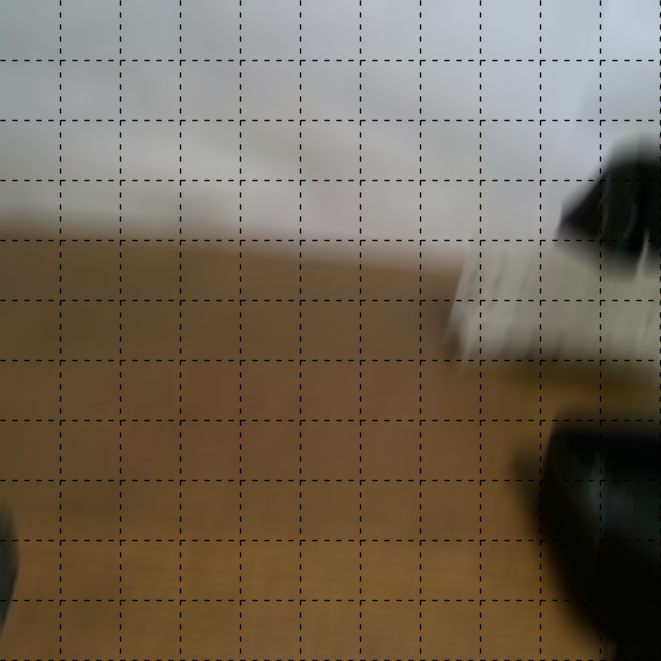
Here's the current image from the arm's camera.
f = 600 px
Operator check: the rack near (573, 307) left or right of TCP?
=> Right.
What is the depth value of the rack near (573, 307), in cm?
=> About 46.0 centimetres.
